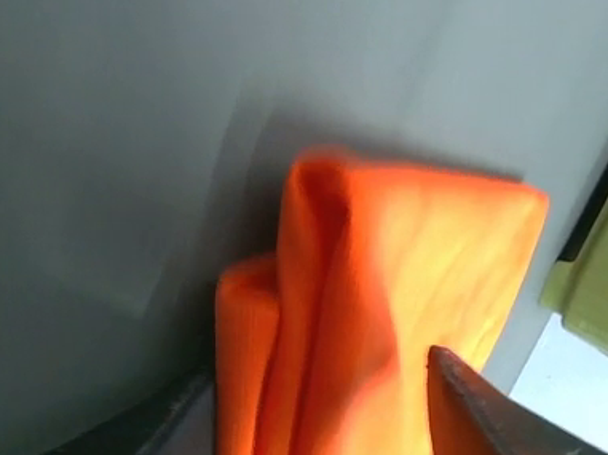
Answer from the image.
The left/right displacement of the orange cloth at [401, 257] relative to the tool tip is 1.9 centimetres right.
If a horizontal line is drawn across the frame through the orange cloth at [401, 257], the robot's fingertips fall below it.
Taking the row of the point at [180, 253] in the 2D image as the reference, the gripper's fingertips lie below it.
